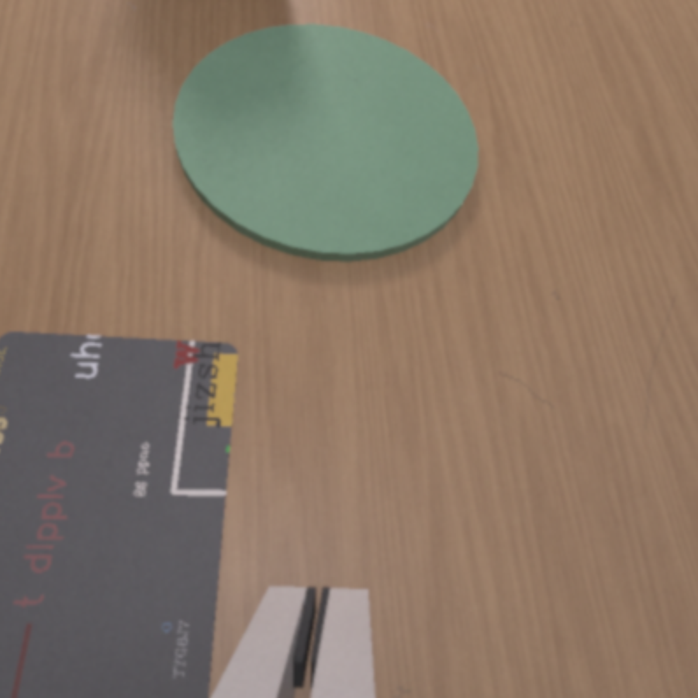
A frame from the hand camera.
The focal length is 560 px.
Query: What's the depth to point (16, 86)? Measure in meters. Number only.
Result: 0.164
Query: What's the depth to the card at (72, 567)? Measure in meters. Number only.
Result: 0.111
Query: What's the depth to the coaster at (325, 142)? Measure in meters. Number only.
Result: 0.165
